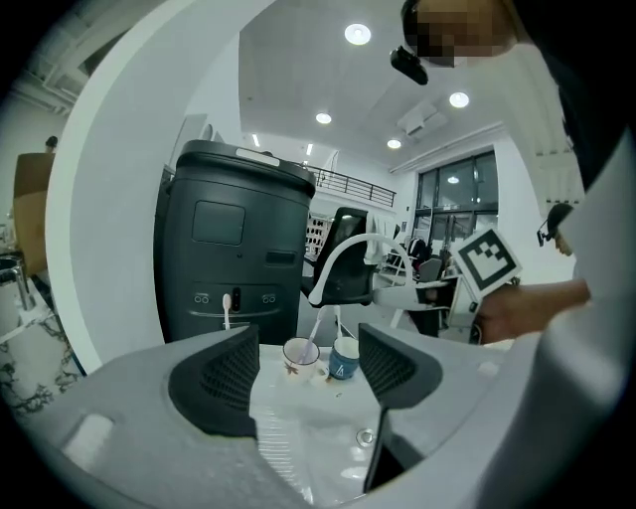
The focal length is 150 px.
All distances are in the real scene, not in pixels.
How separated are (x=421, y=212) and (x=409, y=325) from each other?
17.298 ft

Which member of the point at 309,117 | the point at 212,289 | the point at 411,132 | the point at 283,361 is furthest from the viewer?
the point at 309,117

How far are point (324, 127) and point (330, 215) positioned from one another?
10.467 feet

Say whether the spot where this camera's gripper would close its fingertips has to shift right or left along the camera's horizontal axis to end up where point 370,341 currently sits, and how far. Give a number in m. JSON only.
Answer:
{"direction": "right", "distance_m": 0.025}

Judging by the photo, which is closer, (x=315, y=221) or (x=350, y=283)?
(x=350, y=283)

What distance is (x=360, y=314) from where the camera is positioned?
1705mm

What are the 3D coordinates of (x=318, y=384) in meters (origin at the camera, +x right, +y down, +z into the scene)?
(0.012, 0.315, 0.287)

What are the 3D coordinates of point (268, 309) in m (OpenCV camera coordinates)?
(-0.170, 0.225, 0.544)

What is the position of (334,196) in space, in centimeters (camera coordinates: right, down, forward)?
(80.9, -210.2, 553.4)

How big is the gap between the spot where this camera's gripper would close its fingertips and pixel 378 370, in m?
0.054

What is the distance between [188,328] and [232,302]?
0.636 feet

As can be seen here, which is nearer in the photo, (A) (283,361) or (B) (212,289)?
(A) (283,361)

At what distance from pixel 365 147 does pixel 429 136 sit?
2377mm

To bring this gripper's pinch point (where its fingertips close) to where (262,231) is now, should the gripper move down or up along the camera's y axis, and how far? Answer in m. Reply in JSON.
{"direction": "up", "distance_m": 0.120}

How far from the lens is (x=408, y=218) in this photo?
17.769 feet

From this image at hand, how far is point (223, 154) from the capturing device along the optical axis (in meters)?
0.336

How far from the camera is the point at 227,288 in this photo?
0.453 m

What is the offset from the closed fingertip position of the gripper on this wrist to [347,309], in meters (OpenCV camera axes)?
(0.419, 0.683, 1.680)

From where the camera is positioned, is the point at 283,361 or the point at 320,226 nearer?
the point at 283,361

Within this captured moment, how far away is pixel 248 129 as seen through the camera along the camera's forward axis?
173.90 inches

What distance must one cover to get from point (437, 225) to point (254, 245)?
20.137 feet

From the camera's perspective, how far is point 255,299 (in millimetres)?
510

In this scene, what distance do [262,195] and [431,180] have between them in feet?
22.242

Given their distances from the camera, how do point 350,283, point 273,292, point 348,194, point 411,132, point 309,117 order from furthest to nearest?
point 348,194
point 309,117
point 411,132
point 350,283
point 273,292

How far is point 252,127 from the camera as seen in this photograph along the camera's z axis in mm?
4338

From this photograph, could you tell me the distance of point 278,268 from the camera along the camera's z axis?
0.545 metres

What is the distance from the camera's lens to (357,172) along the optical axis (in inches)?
216.21
